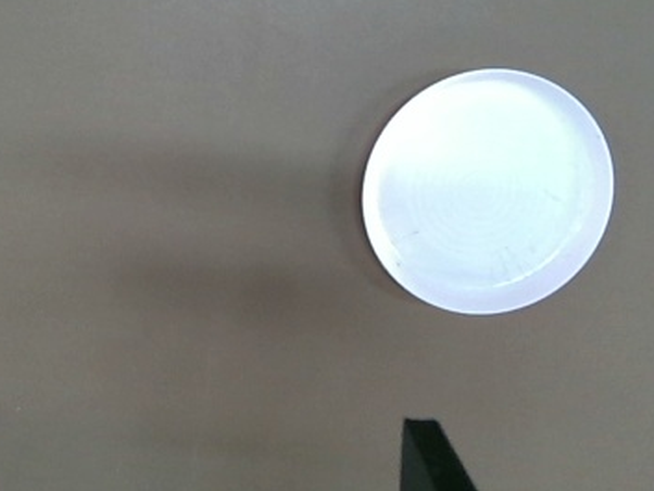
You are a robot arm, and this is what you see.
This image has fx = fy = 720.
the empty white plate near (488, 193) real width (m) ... 0.19
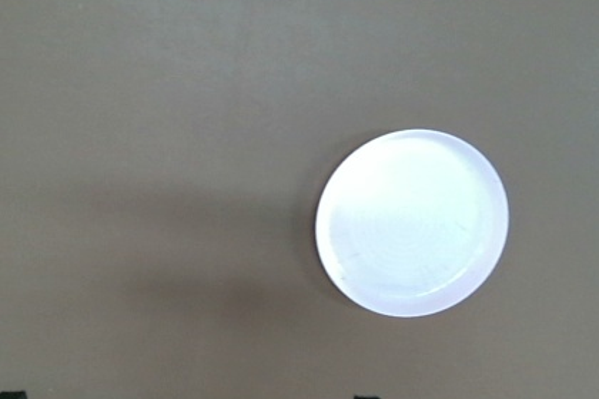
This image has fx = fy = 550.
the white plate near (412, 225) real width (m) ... 0.19
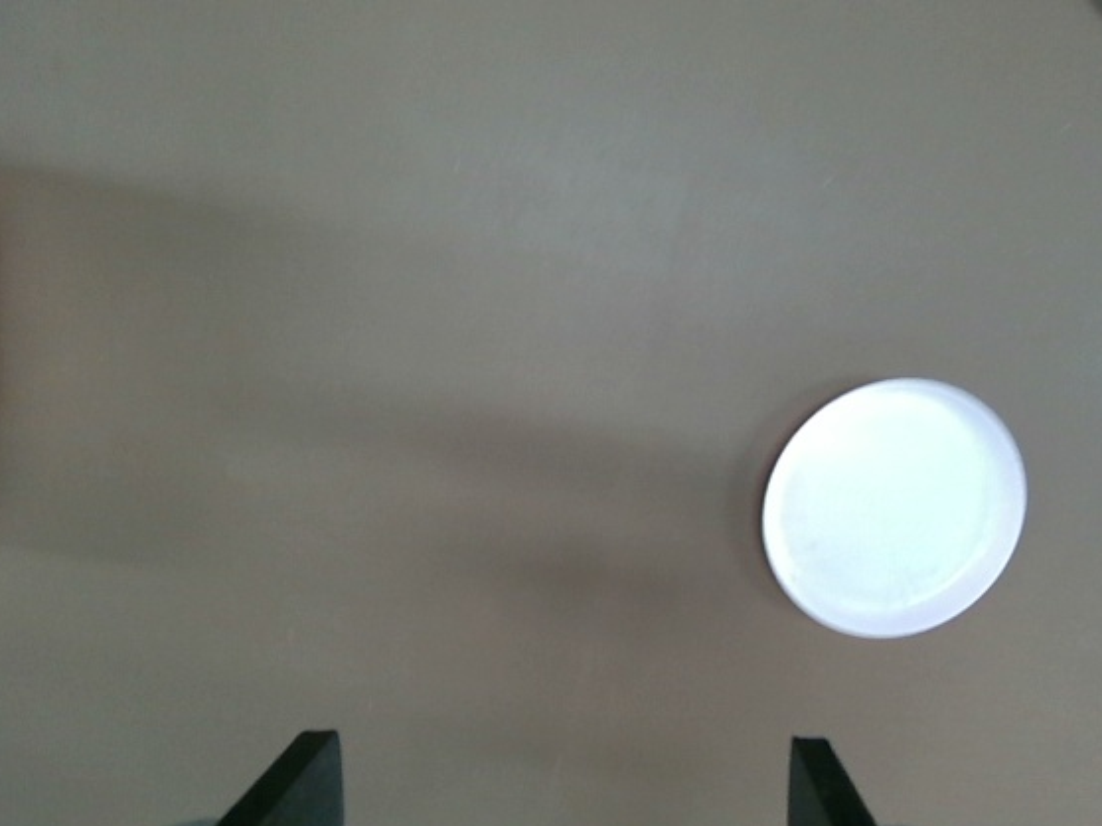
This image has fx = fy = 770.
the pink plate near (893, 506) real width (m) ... 0.19
